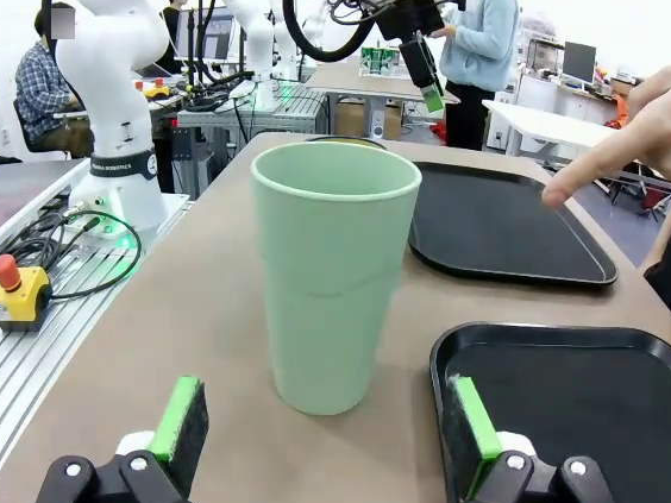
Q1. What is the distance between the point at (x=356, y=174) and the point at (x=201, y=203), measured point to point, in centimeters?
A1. I'd say 34.8 cm.

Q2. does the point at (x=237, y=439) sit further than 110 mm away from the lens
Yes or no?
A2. Yes

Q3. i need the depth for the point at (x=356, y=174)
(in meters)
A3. Looks like 0.254 m.

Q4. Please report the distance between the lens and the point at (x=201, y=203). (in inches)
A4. It's roughly 21.5 in from the lens.

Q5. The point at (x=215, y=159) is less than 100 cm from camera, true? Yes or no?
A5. No

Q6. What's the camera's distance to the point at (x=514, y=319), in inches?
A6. 14.7 in, roughly.

